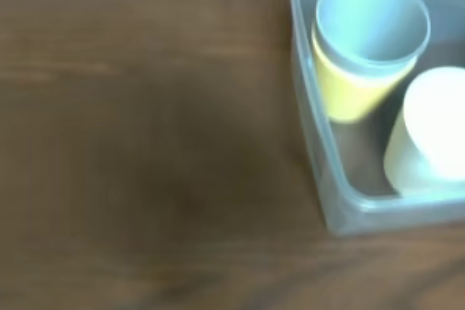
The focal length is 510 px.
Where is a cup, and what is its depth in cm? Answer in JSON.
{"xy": [371, 16], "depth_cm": 36.4}
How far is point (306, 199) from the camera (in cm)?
39.0
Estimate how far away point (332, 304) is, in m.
0.353
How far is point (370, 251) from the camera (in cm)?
37.0
